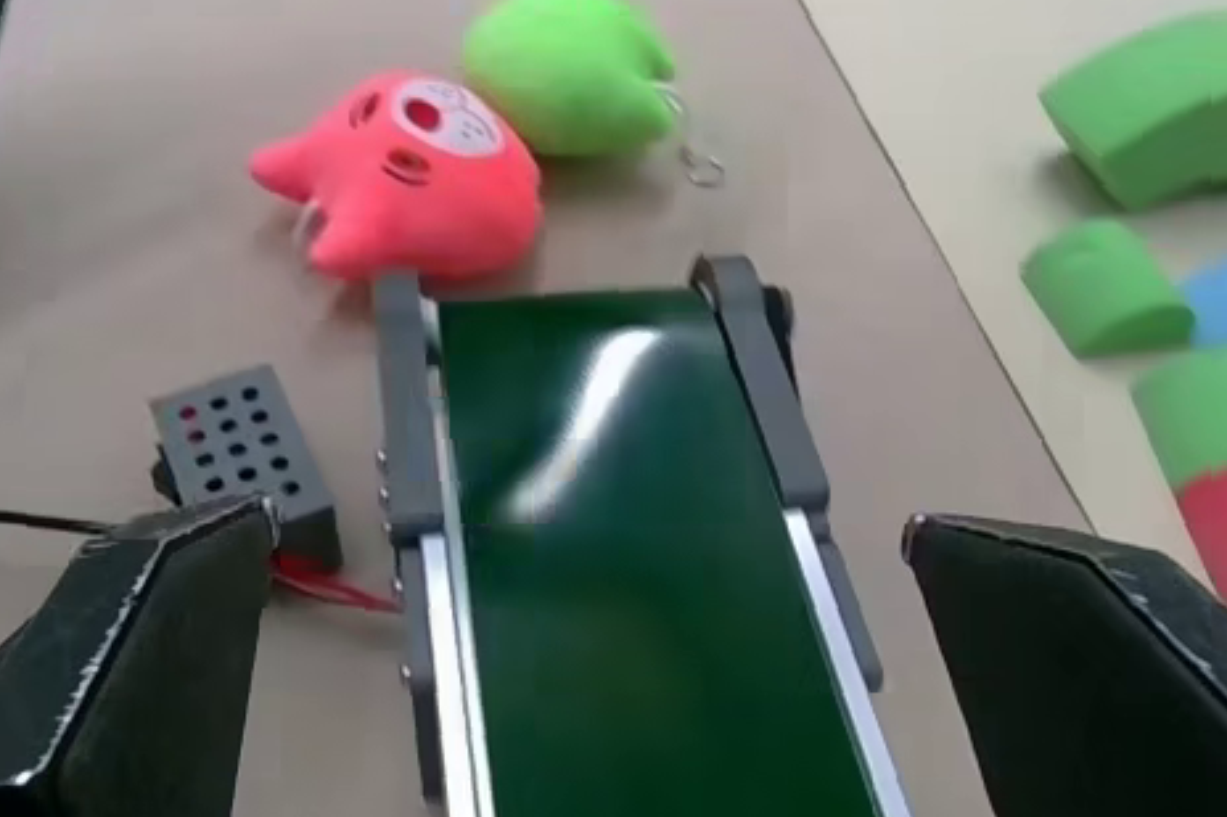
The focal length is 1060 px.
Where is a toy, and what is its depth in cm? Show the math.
Location: (413, 178)
Edges: (310, 255), (508, 127)
Size in pixels = sqrt((508 - 310)^2 + (255 - 127)^2) = 236 px
True size ≈ 8.4 cm
Distance from the camera = focal length * true size / size in pixels = 1060 * 8.4 / 236 = 37.7 cm
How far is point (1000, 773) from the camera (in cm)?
8.9
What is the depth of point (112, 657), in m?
0.065
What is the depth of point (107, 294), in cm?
37.8
